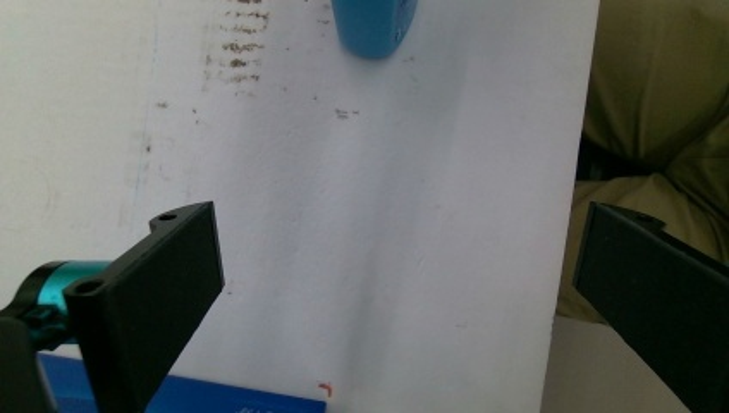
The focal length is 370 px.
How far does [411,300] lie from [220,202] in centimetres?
14.7

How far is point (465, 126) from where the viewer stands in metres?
0.25

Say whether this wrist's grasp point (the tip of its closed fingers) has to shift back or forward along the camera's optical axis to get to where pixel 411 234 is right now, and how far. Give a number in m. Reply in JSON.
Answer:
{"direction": "forward", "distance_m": 0.140}

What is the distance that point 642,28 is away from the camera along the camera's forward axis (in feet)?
1.20

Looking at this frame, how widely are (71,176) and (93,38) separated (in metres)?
0.10

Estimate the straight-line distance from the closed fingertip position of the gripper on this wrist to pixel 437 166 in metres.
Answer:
0.15

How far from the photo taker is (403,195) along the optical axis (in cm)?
25.4

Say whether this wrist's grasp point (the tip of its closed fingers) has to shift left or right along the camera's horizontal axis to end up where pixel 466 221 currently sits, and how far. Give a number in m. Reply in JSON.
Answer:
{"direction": "right", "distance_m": 0.060}

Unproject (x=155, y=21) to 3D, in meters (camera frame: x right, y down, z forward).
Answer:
(-0.147, -0.130, 0.260)

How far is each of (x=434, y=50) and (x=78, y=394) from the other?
320 millimetres

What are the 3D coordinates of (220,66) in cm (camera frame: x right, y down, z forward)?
(-10.0, -9.7, 25.9)

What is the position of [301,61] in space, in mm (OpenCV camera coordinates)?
(-43, -100, 257)

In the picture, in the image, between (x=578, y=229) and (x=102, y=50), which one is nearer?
(x=102, y=50)

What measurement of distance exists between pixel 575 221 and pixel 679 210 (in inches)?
3.94

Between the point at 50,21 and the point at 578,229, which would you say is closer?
the point at 50,21

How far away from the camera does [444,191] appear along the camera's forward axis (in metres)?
0.25

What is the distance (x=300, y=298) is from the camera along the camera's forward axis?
25.6 centimetres

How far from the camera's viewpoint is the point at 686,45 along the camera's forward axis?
35.8cm

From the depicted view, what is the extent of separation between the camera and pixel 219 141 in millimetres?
258

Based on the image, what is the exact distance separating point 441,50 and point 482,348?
204 mm

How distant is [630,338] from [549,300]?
0.19m

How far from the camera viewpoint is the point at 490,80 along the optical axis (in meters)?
0.25

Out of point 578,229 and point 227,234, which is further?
point 578,229

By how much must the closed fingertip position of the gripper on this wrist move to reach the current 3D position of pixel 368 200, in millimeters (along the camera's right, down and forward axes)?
(-7, -11, 141)

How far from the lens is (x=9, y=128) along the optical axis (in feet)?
0.86
